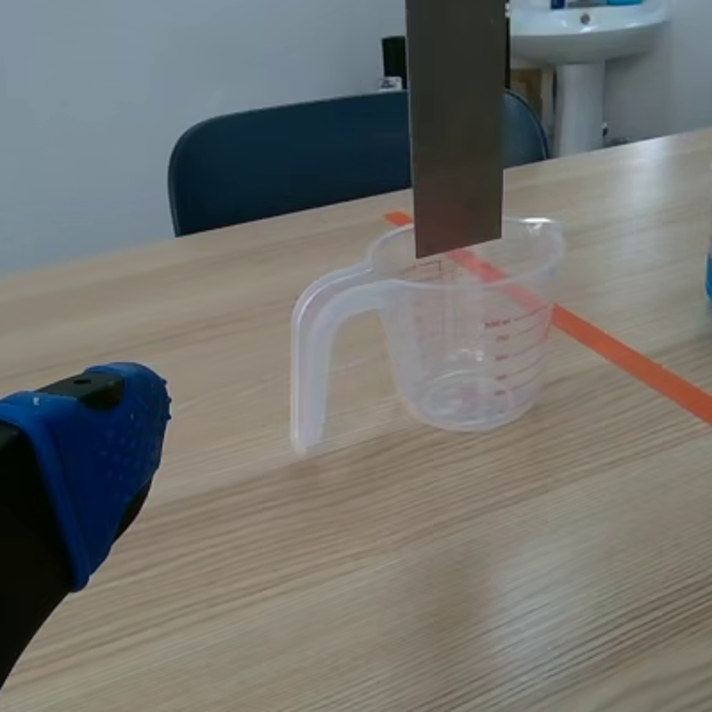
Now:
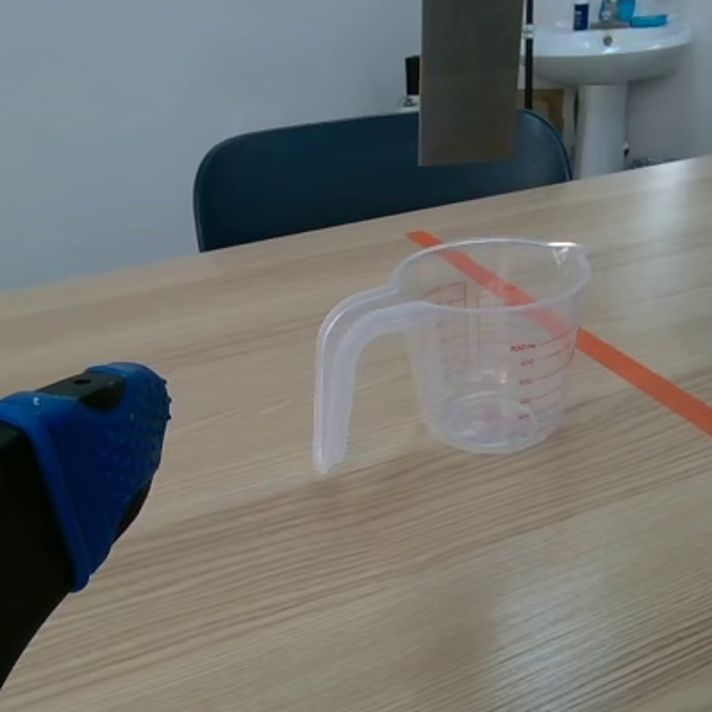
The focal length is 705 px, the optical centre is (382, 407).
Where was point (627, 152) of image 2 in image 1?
[605, 132]
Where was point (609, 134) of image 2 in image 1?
[587, 114]
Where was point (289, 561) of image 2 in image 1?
[268, 542]
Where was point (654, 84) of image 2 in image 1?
[631, 63]
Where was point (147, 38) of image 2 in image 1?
[117, 20]
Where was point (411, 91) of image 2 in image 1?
[389, 73]
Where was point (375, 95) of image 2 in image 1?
[351, 77]
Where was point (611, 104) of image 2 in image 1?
[589, 83]
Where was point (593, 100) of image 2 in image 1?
[571, 80]
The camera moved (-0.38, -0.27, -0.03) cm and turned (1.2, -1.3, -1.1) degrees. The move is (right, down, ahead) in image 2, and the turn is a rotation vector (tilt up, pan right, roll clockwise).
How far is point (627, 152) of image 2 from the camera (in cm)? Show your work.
In image 1: (605, 132)
Lens distortion: small
Without the rotation = (605, 132) rotated by (-1.2, 1.3, 1.1) degrees = (626, 151)
Disparity in x = 626 − 627 = -1 px, too small to triangulate
Depth by eye ≈ 263.8 cm
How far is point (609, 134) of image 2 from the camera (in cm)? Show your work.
In image 1: (587, 114)
Lens distortion: small
Without the rotation = (587, 114) rotated by (-1.2, 1.3, 1.1) degrees = (608, 133)
Disparity in x = 608 − 609 = -1 px, too small to triangulate
Depth by eye ≈ 256.3 cm
